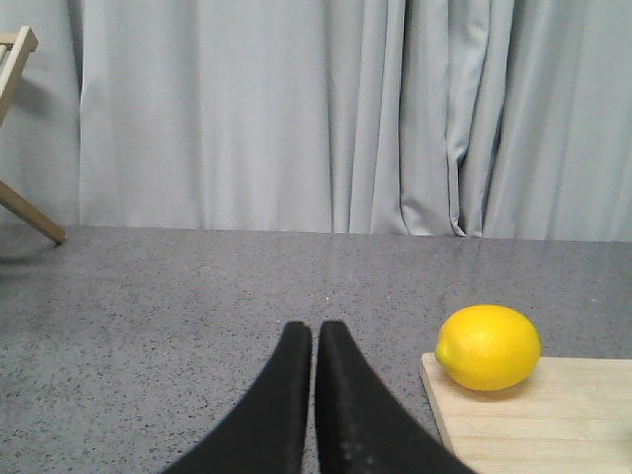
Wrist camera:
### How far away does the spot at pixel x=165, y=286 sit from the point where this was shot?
The spot at pixel x=165, y=286 appears at a camera distance of 22.9 in.

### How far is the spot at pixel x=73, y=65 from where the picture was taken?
Looking through the camera, the spot at pixel x=73, y=65 is about 25.8 in away.

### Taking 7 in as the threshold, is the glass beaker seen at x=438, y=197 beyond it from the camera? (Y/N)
I can't answer that: there isn't a glass beaker in the photo.

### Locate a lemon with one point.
x=491, y=347

